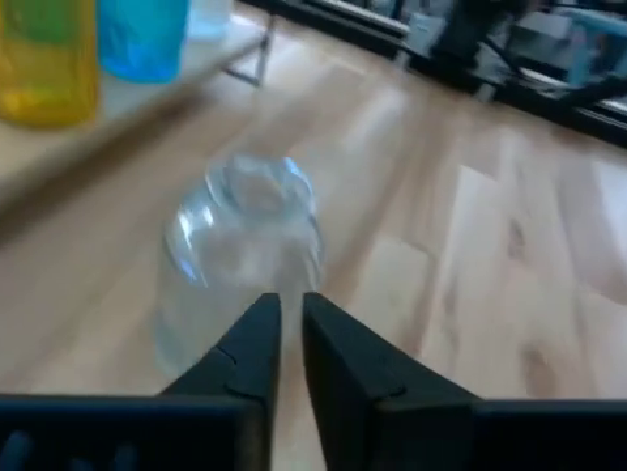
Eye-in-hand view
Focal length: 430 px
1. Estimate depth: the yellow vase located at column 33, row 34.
189 mm
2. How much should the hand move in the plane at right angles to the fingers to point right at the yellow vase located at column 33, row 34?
112 mm to the left; 78 mm up
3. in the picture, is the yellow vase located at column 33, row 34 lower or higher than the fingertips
higher
